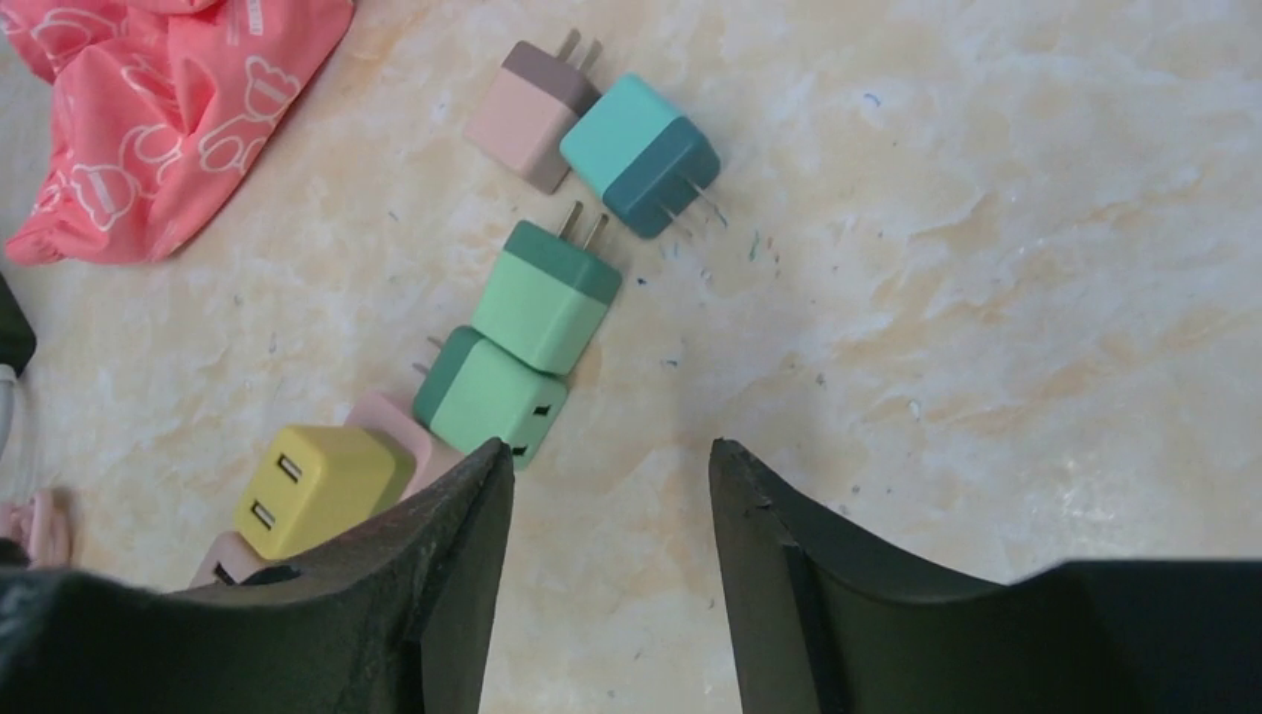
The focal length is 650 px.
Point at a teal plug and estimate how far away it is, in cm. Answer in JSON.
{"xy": [637, 149], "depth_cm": 22.5}
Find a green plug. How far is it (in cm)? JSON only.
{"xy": [484, 397], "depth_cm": 23.5}
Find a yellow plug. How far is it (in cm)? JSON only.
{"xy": [335, 469], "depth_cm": 20.4}
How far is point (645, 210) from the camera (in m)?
0.231
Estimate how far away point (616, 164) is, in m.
0.227
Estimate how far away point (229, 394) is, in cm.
32.6
